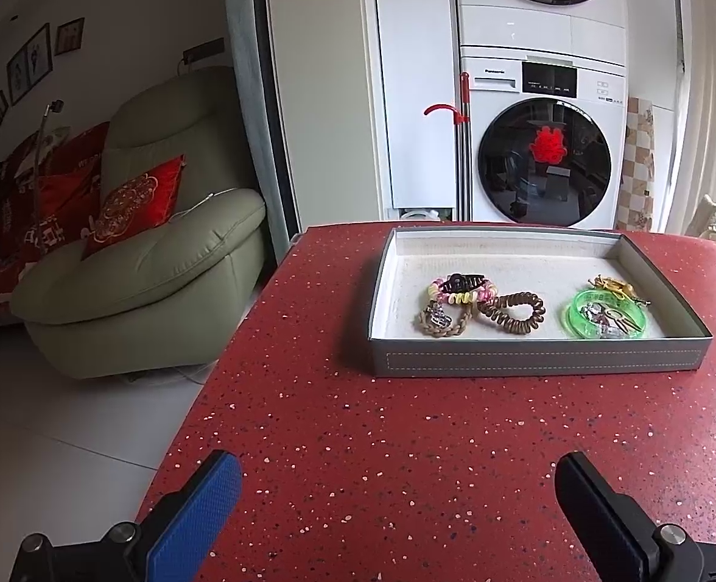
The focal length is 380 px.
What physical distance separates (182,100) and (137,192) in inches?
17.90

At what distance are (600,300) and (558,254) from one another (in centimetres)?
11.2

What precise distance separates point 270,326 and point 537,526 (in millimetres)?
293

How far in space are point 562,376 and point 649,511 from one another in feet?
0.411

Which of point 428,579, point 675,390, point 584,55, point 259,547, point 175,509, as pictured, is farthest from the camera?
point 584,55

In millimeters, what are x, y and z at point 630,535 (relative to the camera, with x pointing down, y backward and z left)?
(51, -52, -58)

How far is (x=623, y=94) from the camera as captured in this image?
36.98 inches

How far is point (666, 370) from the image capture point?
0.746 feet

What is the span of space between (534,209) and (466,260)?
3.300 ft

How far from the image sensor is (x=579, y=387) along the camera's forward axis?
0.778ft

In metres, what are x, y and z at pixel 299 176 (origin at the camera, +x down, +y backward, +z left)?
(-0.340, -1.071, 0.175)

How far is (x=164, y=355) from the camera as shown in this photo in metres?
1.002

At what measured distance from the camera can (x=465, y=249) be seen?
43.1 cm

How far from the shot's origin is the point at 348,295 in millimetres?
395

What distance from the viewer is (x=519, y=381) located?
0.254m

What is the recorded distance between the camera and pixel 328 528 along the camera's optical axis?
0.180 meters

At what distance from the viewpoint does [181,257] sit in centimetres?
85.4

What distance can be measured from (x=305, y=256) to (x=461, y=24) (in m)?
1.044

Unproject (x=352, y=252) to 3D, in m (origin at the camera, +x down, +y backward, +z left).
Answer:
(-0.050, -0.486, 0.007)

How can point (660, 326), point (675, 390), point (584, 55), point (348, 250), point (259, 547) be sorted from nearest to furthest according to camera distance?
point (259, 547) < point (675, 390) < point (660, 326) < point (348, 250) < point (584, 55)

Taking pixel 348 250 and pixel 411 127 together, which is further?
pixel 411 127

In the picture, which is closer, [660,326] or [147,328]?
[660,326]

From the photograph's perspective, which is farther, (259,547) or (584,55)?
(584,55)
